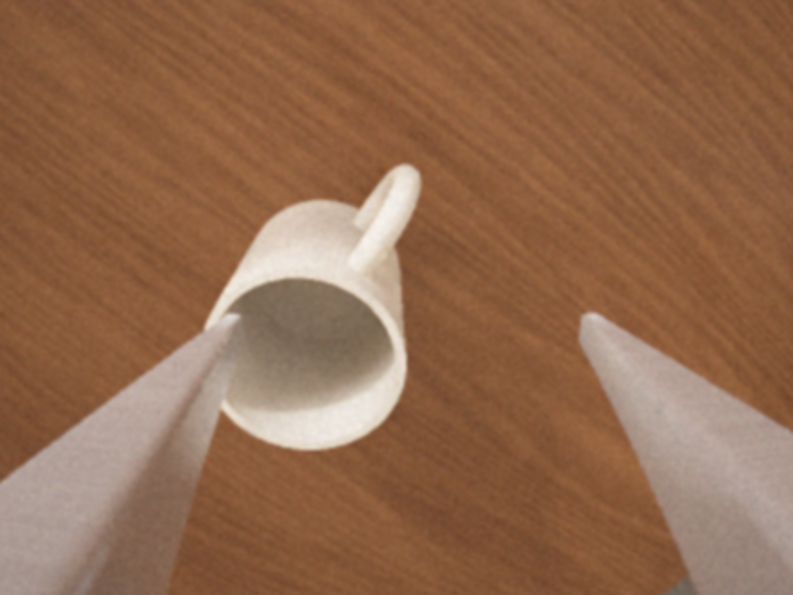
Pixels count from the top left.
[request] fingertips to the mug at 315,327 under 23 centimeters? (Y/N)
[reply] Y
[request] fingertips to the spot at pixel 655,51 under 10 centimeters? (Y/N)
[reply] N
